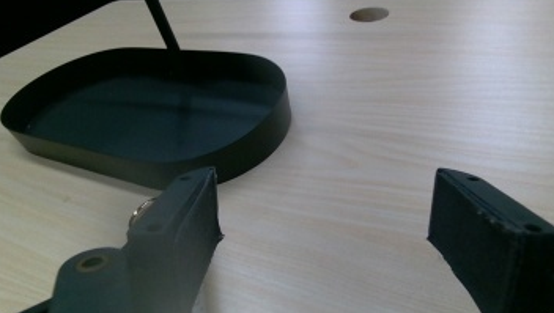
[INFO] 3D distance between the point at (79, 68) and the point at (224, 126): 8.8 inches
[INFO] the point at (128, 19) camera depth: 23.1 inches
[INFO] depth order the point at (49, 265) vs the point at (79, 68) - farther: the point at (79, 68)
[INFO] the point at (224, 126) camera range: 11.7 inches
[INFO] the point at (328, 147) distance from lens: 10.1 inches
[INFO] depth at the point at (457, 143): 9.2 inches
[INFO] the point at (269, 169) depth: 9.9 inches
